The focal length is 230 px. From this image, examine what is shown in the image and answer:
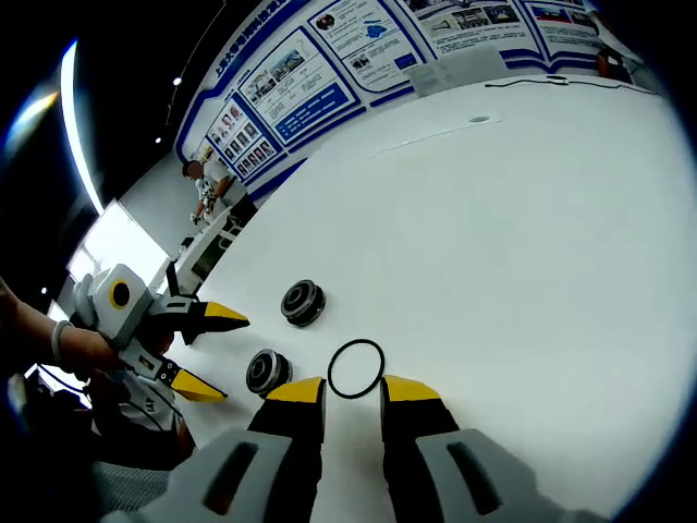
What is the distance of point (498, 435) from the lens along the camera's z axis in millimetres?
72

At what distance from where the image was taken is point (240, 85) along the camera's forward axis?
1828 millimetres

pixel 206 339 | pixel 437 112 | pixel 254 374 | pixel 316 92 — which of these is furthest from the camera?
pixel 316 92

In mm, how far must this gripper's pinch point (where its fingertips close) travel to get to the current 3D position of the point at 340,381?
27

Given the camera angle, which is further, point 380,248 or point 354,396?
point 380,248

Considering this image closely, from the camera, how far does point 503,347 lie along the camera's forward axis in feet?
0.332

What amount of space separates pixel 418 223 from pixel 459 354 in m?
0.134

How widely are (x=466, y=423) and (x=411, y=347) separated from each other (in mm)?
60

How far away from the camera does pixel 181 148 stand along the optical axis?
9.694 feet

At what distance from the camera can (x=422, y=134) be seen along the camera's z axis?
0.387m

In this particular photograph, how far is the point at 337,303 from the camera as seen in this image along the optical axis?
20.0 centimetres

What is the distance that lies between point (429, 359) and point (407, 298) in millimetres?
51

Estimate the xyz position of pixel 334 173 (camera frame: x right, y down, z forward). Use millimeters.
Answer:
(-41, -218, 495)

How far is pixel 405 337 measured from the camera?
0.142 meters

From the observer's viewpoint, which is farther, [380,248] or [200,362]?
[200,362]

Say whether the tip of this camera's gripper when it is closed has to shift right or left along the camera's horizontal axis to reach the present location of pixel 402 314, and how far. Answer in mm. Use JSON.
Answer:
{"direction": "right", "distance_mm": 30}

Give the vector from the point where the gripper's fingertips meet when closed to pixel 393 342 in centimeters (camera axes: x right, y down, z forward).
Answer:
(2.3, -1.4, 1.9)

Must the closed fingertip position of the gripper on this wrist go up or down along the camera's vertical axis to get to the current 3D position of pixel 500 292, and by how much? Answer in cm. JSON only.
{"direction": "up", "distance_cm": 4.7}

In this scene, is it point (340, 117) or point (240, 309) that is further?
point (340, 117)

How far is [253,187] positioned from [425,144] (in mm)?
3600

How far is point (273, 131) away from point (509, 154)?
287.3cm

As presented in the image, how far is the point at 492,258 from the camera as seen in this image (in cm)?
14.1

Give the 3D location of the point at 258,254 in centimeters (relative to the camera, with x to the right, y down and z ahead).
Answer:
(-17.6, -2.7, 40.6)

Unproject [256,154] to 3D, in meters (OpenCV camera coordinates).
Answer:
(-1.340, -1.597, 2.722)

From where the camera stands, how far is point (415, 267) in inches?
7.00

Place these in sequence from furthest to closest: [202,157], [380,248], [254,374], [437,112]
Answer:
[202,157] → [437,112] → [380,248] → [254,374]

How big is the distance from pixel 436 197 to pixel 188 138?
14.325ft
